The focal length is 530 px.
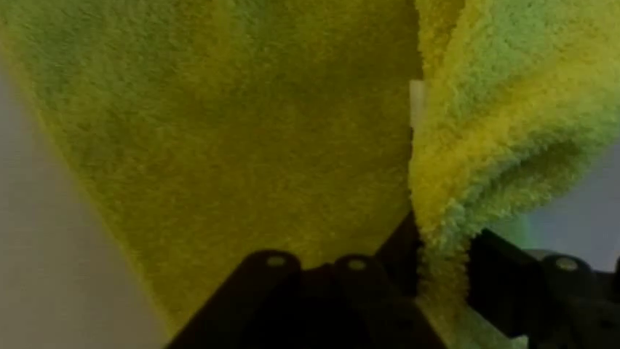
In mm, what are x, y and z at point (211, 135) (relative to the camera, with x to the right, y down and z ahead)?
(-41, -16, 223)

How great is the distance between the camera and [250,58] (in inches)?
8.31

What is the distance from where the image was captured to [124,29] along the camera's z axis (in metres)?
0.213

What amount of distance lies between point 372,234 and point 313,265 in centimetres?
2.9

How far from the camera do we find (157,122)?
0.729ft

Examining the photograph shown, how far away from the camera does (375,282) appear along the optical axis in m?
0.115

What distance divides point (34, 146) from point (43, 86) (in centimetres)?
2.7

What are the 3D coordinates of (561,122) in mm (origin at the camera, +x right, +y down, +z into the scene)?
(68, -14, 142)

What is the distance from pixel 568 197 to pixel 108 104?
0.629ft

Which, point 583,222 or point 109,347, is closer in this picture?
point 583,222

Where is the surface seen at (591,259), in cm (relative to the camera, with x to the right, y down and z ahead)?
(11.9, 3.6, 22.0)

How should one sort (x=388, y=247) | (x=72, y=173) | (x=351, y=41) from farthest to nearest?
1. (x=72, y=173)
2. (x=351, y=41)
3. (x=388, y=247)

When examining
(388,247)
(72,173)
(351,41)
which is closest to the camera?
(388,247)

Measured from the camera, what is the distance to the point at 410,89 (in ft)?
0.672

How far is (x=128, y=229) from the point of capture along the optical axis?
9.25 inches

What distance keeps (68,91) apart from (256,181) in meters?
0.084

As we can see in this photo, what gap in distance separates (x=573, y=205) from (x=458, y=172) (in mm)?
101

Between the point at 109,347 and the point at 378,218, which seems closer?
the point at 378,218

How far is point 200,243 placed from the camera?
234mm

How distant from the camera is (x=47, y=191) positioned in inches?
9.29

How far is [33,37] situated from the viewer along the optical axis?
8.49 inches

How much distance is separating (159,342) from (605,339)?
207 mm
